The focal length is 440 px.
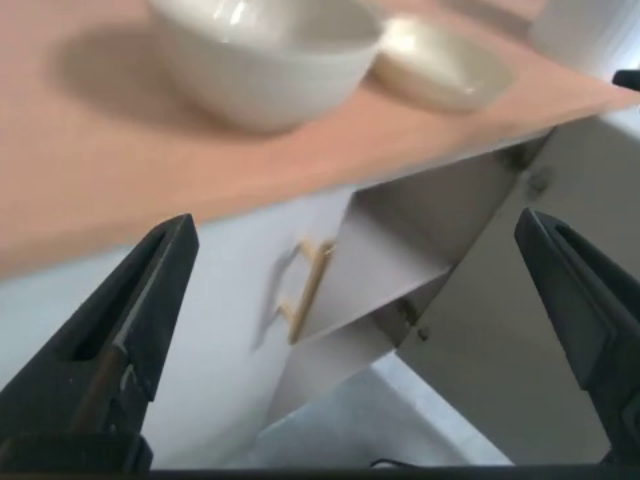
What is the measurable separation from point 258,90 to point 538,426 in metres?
0.805

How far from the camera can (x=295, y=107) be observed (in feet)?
0.818

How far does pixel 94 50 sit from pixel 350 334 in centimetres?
81.3

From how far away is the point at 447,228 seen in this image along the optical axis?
761 millimetres

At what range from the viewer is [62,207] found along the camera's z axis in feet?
0.669

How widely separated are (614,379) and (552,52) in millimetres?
587

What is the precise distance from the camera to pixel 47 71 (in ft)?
0.881

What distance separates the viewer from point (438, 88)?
353mm

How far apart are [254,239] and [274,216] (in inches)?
0.90

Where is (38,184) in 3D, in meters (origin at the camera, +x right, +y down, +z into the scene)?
(-0.135, -0.026, 0.209)

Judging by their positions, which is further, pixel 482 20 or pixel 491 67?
pixel 482 20

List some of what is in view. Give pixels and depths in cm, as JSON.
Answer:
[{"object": "deep cream bowl", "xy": [268, 60], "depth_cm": 21.7}, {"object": "shallow cream dish", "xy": [443, 60], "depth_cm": 44.4}]

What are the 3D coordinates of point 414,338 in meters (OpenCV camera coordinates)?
(0.202, 0.210, 0.925)

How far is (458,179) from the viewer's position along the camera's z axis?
2.309 feet

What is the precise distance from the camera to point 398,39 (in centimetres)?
43.3

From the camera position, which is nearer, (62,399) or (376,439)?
(62,399)

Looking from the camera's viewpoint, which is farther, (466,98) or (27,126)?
(466,98)

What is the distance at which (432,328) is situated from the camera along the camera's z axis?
0.879 m
